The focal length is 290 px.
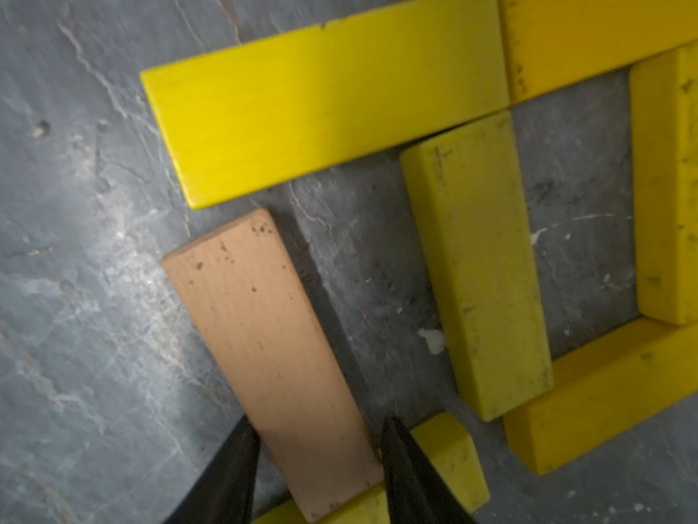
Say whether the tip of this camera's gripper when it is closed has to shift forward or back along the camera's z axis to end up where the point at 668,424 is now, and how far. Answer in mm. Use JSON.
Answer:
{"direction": "forward", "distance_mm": 51}

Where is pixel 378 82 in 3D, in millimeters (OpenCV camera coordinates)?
(7, -39, 69)

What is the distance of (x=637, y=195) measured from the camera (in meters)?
0.114

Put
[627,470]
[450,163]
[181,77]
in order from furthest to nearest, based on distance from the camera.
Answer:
[627,470]
[450,163]
[181,77]

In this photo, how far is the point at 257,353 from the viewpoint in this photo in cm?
7.4

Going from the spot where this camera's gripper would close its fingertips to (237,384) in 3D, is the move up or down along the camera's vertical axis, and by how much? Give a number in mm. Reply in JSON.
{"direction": "up", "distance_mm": 21}

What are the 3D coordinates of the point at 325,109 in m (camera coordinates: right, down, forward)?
(-0.006, -0.033, 0.067)

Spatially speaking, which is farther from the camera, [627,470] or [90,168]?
[627,470]

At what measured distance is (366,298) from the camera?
9.4cm

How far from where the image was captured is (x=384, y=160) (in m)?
0.087

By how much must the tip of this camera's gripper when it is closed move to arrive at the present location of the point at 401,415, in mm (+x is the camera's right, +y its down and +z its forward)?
(26, 0, 11)

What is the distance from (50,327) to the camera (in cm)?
7.1

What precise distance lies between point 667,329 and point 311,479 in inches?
5.31

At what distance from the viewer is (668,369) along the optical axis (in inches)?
4.57

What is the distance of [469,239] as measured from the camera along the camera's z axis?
84mm

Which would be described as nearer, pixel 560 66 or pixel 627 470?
pixel 560 66

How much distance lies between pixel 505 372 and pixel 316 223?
0.240ft

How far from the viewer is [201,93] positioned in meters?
0.059

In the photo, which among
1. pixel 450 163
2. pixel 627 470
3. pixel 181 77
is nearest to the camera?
pixel 181 77

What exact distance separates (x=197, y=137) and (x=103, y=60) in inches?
1.29

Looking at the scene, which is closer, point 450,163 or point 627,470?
point 450,163

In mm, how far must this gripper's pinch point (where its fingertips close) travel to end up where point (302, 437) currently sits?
15

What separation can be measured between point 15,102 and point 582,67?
0.141 meters

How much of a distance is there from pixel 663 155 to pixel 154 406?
0.176 metres

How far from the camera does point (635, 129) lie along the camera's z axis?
108 millimetres

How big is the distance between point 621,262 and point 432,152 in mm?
96

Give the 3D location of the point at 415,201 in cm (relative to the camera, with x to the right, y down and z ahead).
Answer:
(1.9, -1.7, 8.8)
